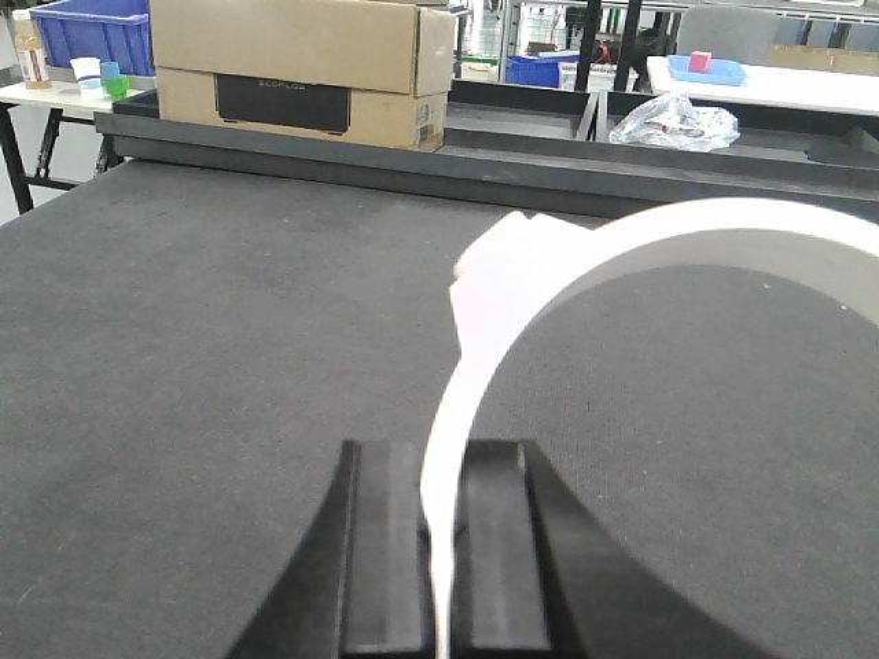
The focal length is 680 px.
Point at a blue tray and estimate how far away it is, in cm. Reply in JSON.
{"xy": [708, 67], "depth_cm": 229.1}
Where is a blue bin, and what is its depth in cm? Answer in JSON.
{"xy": [89, 26], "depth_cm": 179.4}
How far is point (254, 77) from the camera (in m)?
1.150
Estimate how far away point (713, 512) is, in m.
0.564
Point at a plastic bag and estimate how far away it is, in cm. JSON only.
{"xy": [673, 121], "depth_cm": 170.9}
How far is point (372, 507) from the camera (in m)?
0.094
